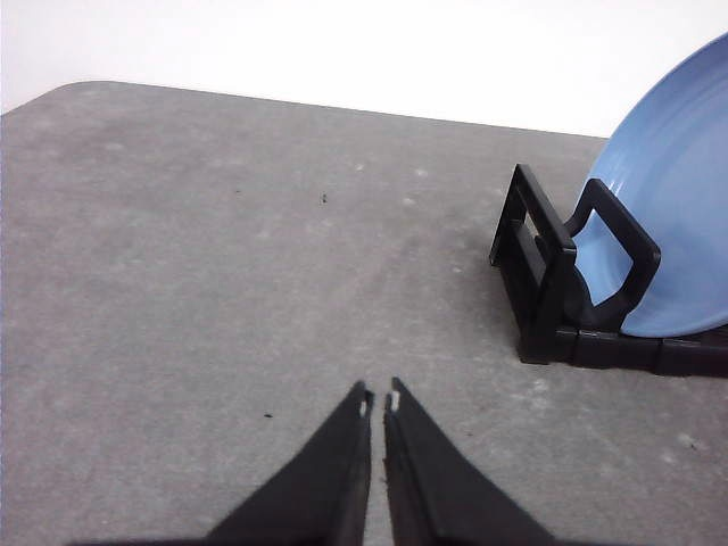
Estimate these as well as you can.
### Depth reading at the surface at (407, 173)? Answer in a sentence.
I'd estimate 53.8cm.

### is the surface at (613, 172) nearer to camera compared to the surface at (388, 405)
no

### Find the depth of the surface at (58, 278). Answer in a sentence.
I'd estimate 32.8cm.

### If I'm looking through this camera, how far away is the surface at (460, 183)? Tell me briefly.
Somewhere near 53.3cm.

